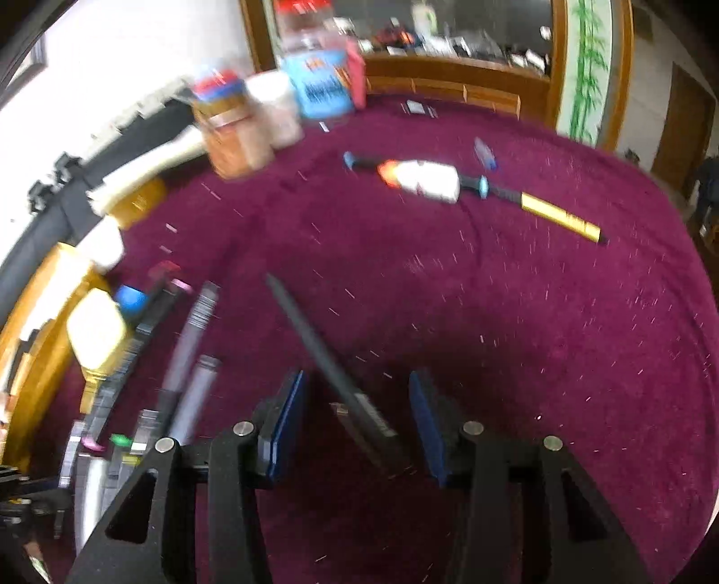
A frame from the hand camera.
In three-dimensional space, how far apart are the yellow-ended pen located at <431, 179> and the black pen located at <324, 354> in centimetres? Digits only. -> 16.7
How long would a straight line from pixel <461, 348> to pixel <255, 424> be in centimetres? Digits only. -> 11.0
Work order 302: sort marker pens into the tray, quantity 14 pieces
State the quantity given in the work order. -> 14 pieces
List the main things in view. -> Gripper jaws, pens, jars, a white bottle, a patterned cloth
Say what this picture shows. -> A black gripper with blue-lined jaws is over a dark pen on a maroon cloth, with more pens, jars and other items around it.
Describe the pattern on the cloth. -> The cloth is scattered with small, pale, dash-like marks.
